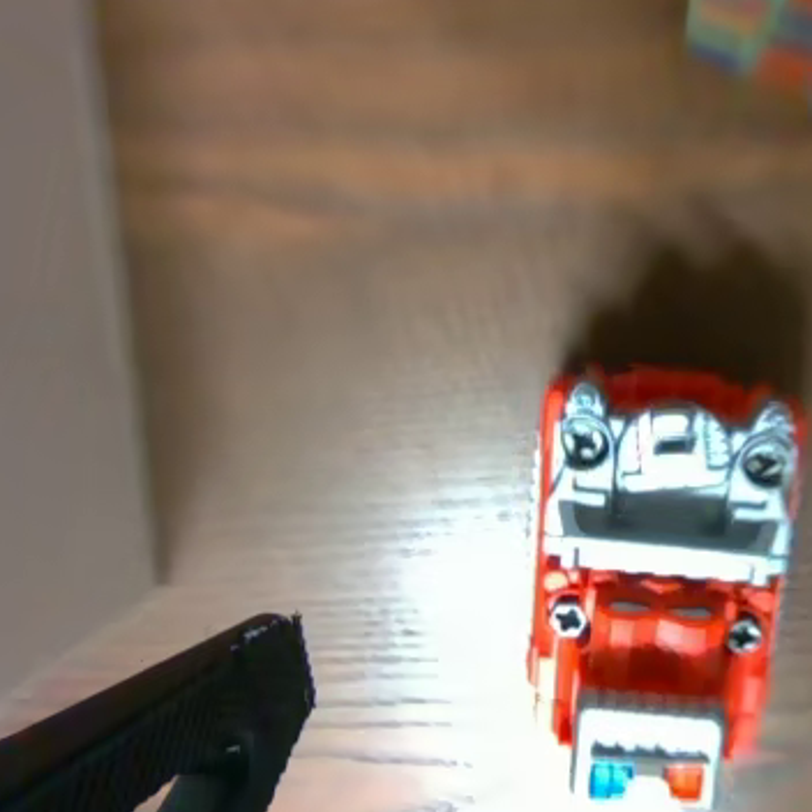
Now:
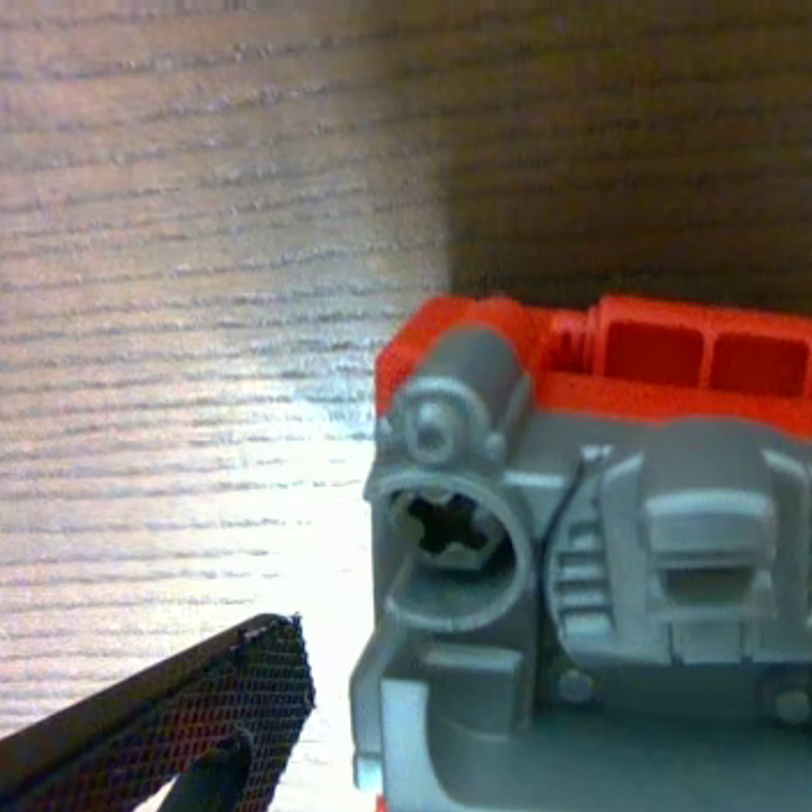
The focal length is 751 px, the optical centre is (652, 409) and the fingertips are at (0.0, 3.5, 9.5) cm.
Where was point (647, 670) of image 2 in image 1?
[653, 496]
